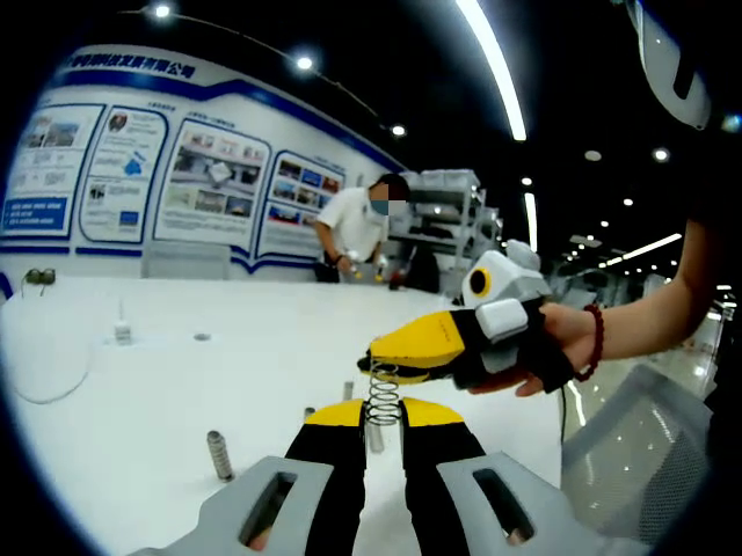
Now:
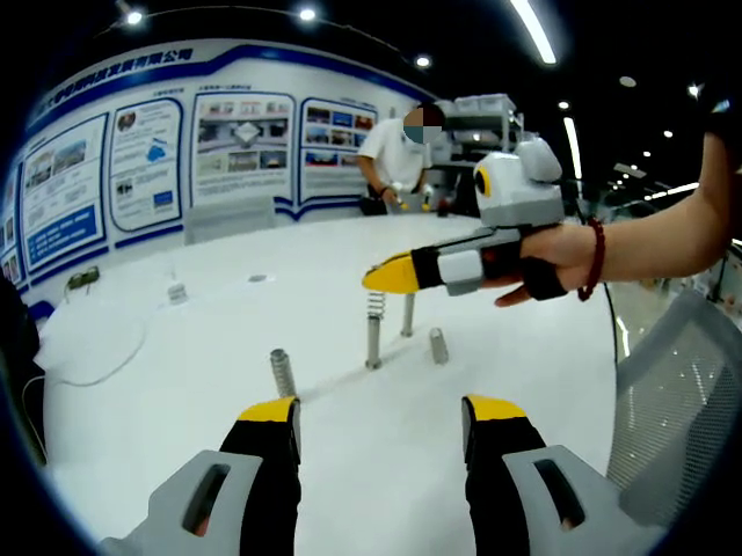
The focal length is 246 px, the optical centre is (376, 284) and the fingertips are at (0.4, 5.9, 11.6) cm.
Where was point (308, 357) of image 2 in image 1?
[245, 435]
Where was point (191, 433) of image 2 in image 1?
[132, 492]
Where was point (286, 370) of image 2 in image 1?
[222, 451]
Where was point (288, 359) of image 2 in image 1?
[223, 441]
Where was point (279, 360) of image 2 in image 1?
[216, 442]
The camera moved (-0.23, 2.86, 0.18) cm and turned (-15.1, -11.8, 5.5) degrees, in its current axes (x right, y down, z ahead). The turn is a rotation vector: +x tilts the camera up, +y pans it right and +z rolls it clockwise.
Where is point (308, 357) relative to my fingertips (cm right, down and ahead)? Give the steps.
Match in image 1: (245, 435)
Lens distortion: too large to triangulate
Depth by eye ≈ 25.6 cm
Right of the camera ≈ -7.4 cm
Down from the camera ≈ 8.1 cm
From the fingertips = (right, down, depth) - fingertips = (-7.4, 8.1, 25.6) - (0.4, 5.9, 11.6) = (-7.8, 2.2, 14.0) cm
Would the fingertips close on that exact spot? no
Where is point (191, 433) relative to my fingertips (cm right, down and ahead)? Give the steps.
Match in image 1: (132, 492)
Lens distortion: too large to triangulate
Depth by eye ≈ 13.7 cm
Right of the camera ≈ -16.0 cm
Down from the camera ≈ 12.9 cm
From the fingertips = (right, down, depth) - fingertips = (-16.0, 12.9, 13.7) - (0.4, 5.9, 11.6) = (-16.4, 7.0, 2.1) cm
Would the fingertips close on that exact spot? no
